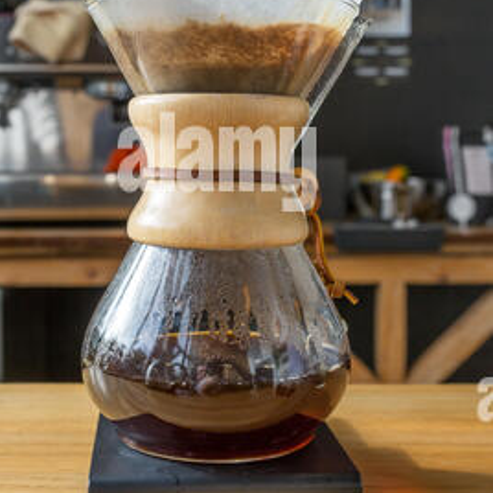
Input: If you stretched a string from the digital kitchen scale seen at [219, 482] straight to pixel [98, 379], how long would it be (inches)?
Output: 3.4 inches
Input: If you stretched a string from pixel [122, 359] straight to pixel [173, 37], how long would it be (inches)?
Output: 6.4 inches
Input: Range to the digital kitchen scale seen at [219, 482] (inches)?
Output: 21.5 inches
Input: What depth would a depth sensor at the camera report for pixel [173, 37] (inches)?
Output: 22.8 inches
